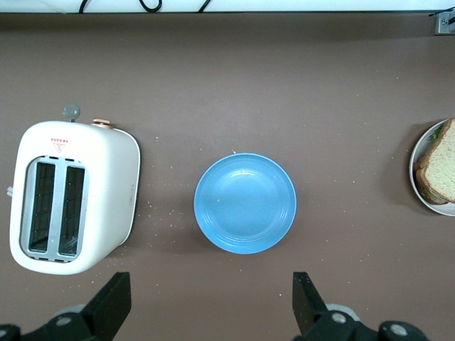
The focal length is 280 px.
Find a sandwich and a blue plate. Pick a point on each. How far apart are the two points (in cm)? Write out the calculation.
Sandwich: at (441, 171), depth ≈ 51.7 cm
Blue plate: at (244, 203), depth ≈ 55.0 cm
Difference in the image plane ≈ 37.5 cm
Depth difference = 55.0 − 51.7 = 3.3 cm
Total distance = √(difference in the image plane² + depth difference²) = √(37.5² + 3.3²) = 37.6 cm
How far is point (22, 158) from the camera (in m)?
0.378
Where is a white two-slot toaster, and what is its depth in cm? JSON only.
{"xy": [71, 206], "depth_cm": 40.5}
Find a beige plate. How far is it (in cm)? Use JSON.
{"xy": [420, 150], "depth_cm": 55.4}
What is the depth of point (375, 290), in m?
0.581
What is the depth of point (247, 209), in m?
0.551
